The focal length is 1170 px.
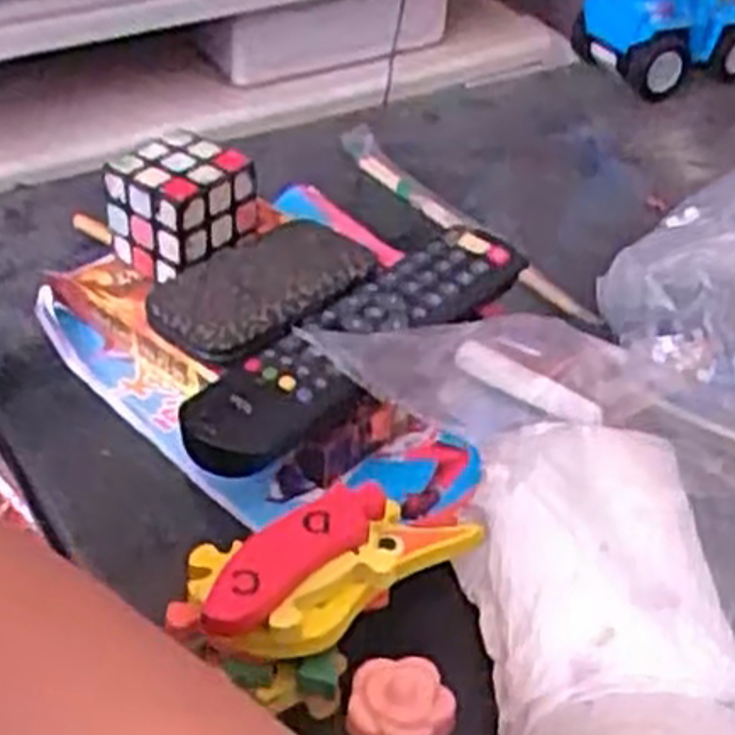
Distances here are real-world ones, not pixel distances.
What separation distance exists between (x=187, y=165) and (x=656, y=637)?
30.4 centimetres

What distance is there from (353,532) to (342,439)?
0.09 m

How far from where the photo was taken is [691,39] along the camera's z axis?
79.4cm

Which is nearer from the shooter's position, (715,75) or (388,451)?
(388,451)

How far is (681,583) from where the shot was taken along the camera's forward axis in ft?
1.26

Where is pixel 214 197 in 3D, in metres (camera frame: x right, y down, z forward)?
(-0.069, -0.075, 0.536)

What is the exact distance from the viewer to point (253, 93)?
1.00 meters

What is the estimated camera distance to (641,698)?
1.173ft

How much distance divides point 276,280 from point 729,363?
0.679 ft

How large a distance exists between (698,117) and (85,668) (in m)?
0.69

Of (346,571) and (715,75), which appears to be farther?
(715,75)

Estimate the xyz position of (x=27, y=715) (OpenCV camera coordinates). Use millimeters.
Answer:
(-85, 87, 286)

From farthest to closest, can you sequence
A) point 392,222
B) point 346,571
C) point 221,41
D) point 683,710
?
point 221,41 > point 392,222 > point 346,571 > point 683,710

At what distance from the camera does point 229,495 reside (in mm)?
482

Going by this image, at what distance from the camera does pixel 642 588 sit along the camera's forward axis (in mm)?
379

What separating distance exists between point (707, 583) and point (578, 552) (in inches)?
1.68

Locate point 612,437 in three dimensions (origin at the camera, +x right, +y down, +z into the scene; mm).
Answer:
(93, 27, 448)

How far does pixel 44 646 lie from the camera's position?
0.969ft

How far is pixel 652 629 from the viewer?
36.9 cm

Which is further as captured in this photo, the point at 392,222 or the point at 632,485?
the point at 392,222

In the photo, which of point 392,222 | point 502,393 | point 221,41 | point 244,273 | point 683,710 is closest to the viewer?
point 683,710

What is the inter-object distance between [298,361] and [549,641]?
16.4 centimetres

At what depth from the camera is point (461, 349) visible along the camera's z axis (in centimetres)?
50.3
